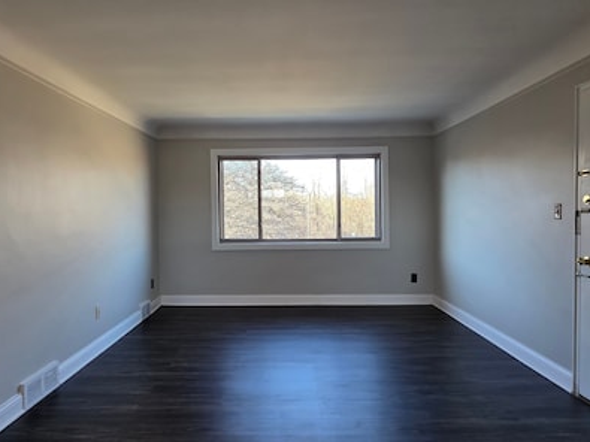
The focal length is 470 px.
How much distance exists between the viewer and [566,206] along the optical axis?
325 centimetres

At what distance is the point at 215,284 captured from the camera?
6086mm

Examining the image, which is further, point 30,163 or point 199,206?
point 199,206

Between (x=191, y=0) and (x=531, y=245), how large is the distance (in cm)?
304

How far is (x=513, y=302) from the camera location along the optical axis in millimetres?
4075

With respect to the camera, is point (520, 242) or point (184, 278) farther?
point (184, 278)

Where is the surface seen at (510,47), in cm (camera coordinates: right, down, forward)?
(140, -114, 316)

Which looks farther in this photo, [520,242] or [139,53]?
[520,242]

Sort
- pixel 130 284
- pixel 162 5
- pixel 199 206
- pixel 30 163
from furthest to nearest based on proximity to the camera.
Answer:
1. pixel 199 206
2. pixel 130 284
3. pixel 30 163
4. pixel 162 5

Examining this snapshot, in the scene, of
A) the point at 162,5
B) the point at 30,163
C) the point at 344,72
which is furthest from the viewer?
the point at 344,72

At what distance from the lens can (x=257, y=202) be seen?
6.17 metres

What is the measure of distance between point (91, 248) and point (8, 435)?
171cm

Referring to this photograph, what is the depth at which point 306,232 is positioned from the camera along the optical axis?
6216 millimetres

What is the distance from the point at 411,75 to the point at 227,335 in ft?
9.57

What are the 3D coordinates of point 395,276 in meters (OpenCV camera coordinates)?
(1.28, 0.72, 6.14)

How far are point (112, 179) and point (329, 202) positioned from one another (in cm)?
281

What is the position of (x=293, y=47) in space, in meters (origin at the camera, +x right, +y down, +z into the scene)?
(-0.01, -1.12, 3.02)

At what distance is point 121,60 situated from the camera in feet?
10.5

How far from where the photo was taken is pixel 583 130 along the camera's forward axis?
306 centimetres

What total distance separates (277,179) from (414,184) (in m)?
1.77

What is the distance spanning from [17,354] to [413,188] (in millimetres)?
4773

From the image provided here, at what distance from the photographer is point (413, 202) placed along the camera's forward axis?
20.1 feet

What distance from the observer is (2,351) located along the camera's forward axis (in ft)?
8.78
